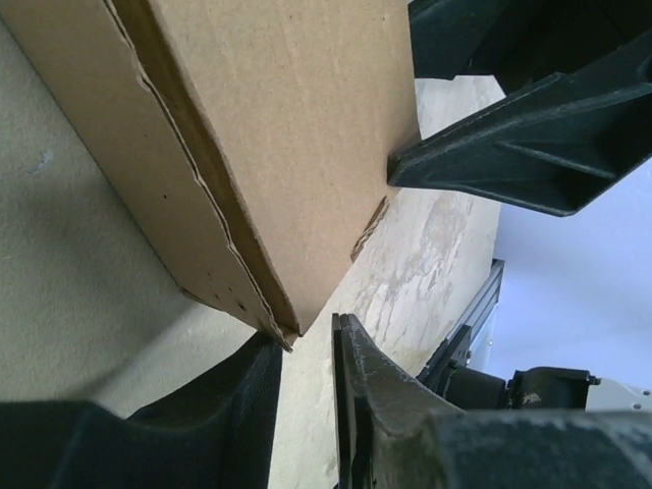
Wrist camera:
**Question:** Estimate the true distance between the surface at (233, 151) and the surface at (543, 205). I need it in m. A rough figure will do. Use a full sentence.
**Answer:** The surface at (233, 151) and the surface at (543, 205) are 0.13 meters apart.

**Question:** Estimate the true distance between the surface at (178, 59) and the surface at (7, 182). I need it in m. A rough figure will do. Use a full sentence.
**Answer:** The surface at (178, 59) and the surface at (7, 182) are 0.05 meters apart.

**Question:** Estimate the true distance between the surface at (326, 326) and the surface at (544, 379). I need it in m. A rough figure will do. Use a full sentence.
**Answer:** The surface at (326, 326) and the surface at (544, 379) are 0.27 meters apart.

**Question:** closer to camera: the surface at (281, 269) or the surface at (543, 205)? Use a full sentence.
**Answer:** For the surface at (281, 269) versus the surface at (543, 205), closer to the camera is the surface at (281, 269).

